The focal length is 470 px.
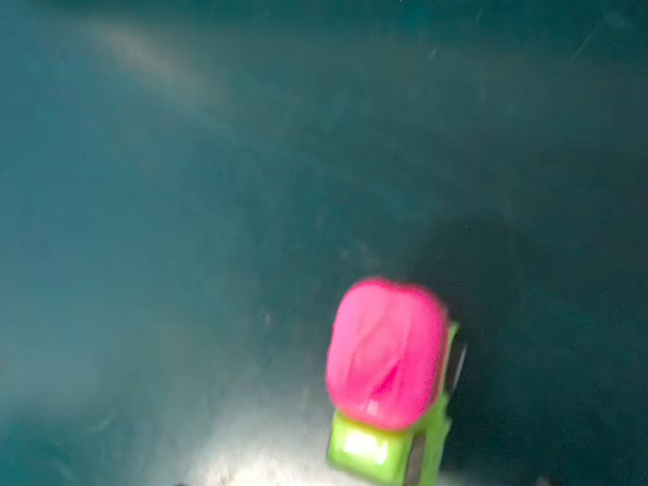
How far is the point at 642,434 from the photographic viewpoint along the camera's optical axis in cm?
10.8

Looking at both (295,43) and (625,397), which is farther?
(295,43)

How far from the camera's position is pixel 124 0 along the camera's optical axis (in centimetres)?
18.8

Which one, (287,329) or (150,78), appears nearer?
(287,329)

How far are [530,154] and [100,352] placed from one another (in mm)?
161

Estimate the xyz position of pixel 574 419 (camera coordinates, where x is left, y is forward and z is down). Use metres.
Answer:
(-0.063, 0.114, 0.041)

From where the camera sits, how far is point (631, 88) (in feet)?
0.374

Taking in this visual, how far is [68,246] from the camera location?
7.46 inches

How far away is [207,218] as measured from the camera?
164 mm

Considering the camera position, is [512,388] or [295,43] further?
[295,43]

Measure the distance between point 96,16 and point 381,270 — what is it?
0.154 m

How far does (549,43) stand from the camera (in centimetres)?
12.3

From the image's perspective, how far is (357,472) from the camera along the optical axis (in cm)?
10.4

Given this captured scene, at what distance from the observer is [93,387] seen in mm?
178

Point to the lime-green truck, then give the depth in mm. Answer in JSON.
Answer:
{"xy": [391, 385], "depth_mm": 97}

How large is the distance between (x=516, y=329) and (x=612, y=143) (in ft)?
0.166

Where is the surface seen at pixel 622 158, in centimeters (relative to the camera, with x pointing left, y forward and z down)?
(-7.6, 11.4, -2.0)
